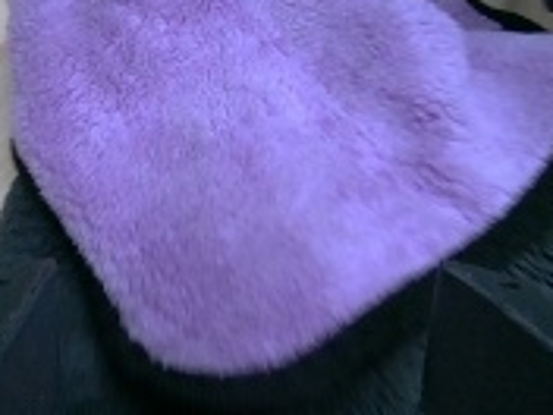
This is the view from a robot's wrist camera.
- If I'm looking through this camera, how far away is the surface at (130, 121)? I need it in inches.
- 6.5 in.
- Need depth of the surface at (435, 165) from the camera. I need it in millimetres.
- 166 mm.
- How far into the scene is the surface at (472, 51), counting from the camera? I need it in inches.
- 7.7 in.
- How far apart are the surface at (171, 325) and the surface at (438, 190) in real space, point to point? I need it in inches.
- 2.7 in.
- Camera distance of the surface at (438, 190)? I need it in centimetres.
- 16.4 cm.
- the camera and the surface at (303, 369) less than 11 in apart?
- Yes.
